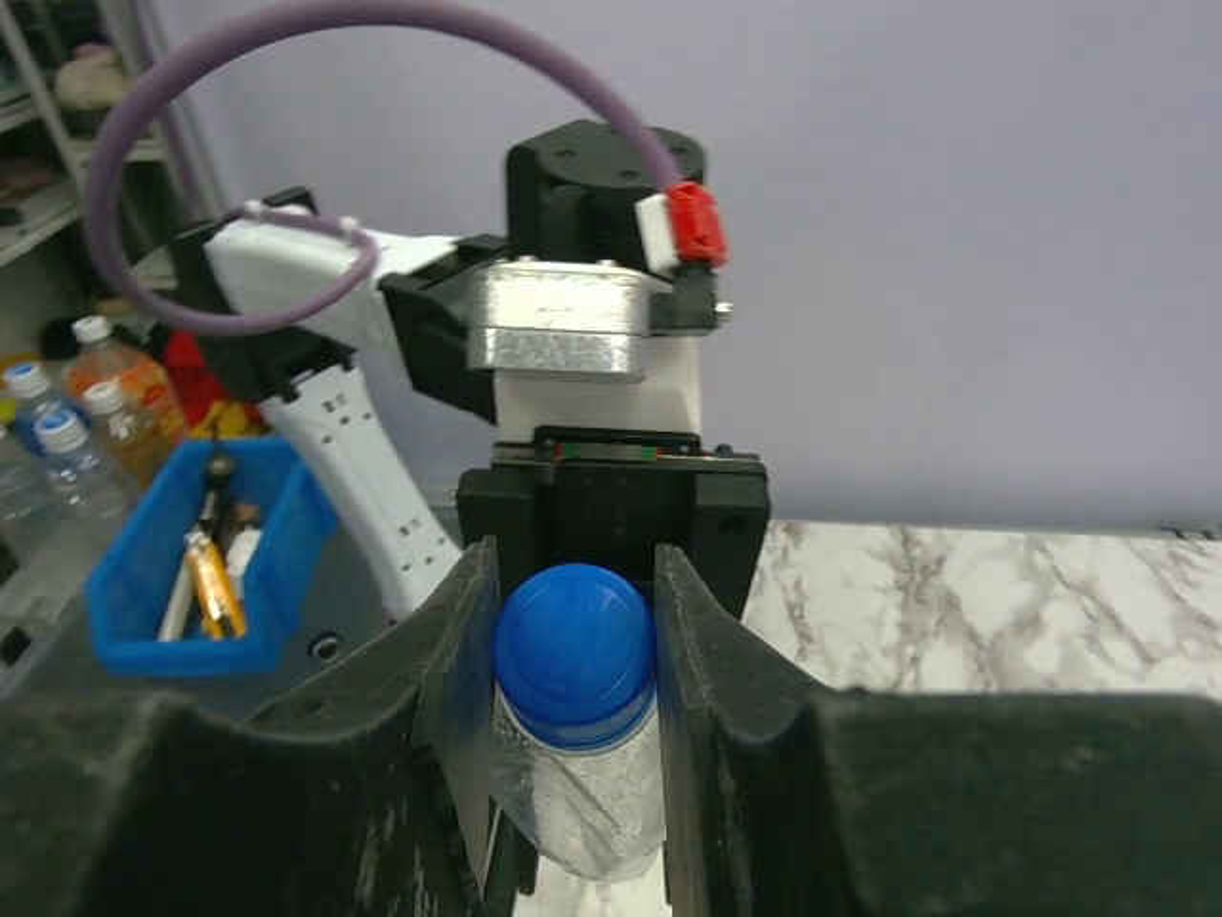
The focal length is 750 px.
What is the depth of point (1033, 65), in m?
0.57
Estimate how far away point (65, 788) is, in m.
0.03
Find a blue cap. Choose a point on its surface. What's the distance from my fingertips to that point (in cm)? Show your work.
Where the fingertips would meet: at (587, 562), depth ~ 14.9 cm
Blue cap: at (575, 629), depth ~ 12.4 cm
Ahead = object depth - fingertip depth = 12.4 - 14.9 = -2.5 cm
Right of the fingertips ~ -0.1 cm
Down from the fingertips ~ 0.8 cm
Distance = sqrt(ahead**2 + right**2 + down**2) = sqrt((-2.5)**2 + (-0.1)**2 + 0.8**2) = 2.6 cm
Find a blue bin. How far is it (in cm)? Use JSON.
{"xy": [128, 587], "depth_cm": 68.6}
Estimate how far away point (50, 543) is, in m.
0.82
